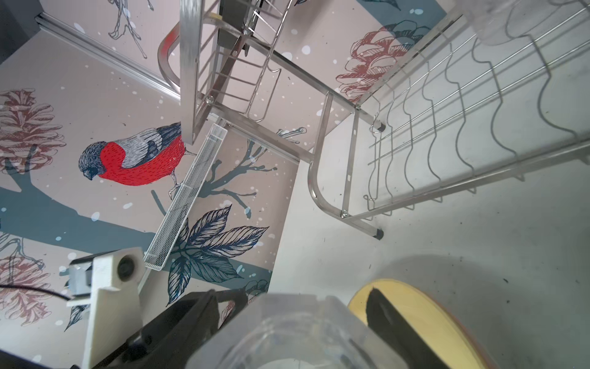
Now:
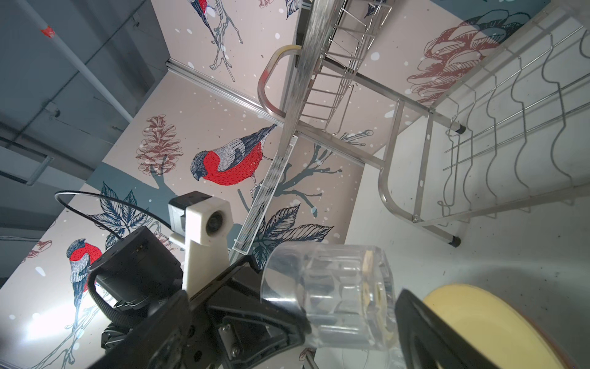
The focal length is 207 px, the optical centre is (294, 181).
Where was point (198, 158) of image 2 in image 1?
[92, 150]
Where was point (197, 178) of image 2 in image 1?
[90, 177]
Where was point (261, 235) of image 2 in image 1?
[183, 243]
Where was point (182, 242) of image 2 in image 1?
moved
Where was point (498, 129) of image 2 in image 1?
[413, 126]
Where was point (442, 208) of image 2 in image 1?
[367, 202]
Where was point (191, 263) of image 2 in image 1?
moved
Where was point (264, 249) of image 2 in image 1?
[187, 260]
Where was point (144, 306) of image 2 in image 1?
out of view
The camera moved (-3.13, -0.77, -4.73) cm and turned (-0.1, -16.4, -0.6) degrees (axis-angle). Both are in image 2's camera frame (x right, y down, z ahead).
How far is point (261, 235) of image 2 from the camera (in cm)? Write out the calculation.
Match in image 1: (183, 243)
Lens distortion: small
Without the rotation = (183, 243) rotated by (0.1, 16.4, 0.6) degrees = (250, 236)
Disparity in x = 250 - 261 = -11 px
Pixels from centre = 250 - 294 = -44 px
Depth = (focal length * move right - pixels from centre * move ahead) / disparity = (207 * (-3.13) - (-44) * (-4.73)) / (-11) = (-647.91 - 208.12) / (-11) = -856.03 / (-11) = 77.8 cm
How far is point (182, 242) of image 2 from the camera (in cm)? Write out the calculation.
Match in image 1: it moved, so can't triangulate
Estimated depth ~ 17.6 cm
